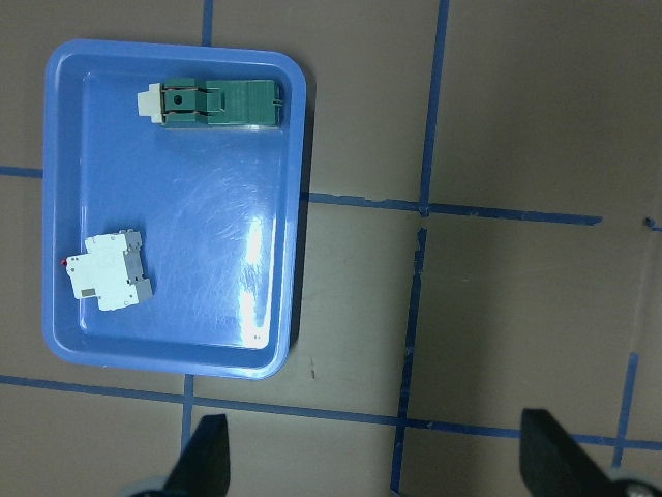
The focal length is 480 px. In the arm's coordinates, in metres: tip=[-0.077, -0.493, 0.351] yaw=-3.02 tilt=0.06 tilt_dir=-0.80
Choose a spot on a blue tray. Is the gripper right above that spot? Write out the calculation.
Blue tray: at (210, 196)
Going straight down, the gripper lands at: (359, 281)
Gap right in the picture ≈ -0.158 m
Gap up in the picture ≈ 0.096 m
Picture right, in the arm's axes = (cos(yaw), sin(yaw)) = (cos(-3.02), sin(-3.02)) = (-0.993, -0.121)
Picture up, in the arm's axes = (-sin(yaw), cos(yaw)) = (0.121, -0.993)
Move = gap right × picture right + gap up × picture up = -0.158 × (-0.993, -0.121) + 0.096 × (0.121, -0.993) = (0.169, -0.076) m
Goal = tip + move = (-0.077, -0.493) + (0.169, -0.076) = (0.092, -0.569) m
Length of the move = √(0.169² + (-0.076)²) = 0.185 m
Lined up (within 0.02 m)? 0.185 ≥ 0.02, so no
